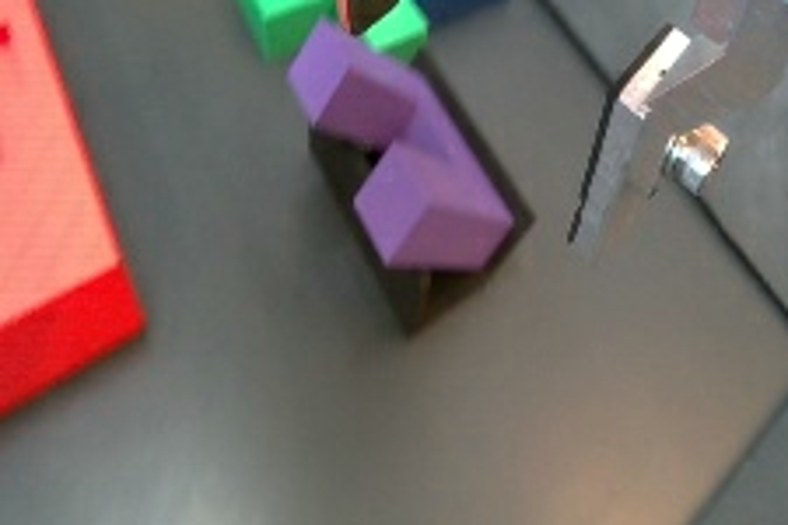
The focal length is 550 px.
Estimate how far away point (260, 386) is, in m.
0.285
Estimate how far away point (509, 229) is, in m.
0.321
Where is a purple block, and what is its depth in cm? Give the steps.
Location: (351, 92)
Edge pixels: (299, 59), (403, 124)
Span in the image = √((403 − 299)² + (124 − 59)²) = 123 px
True span ≈ 6.6 cm
Depth = focal length × true span ÷ span in the image = 550 × 6.6 ÷ 123 = 29.5 cm
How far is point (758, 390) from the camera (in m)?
0.342
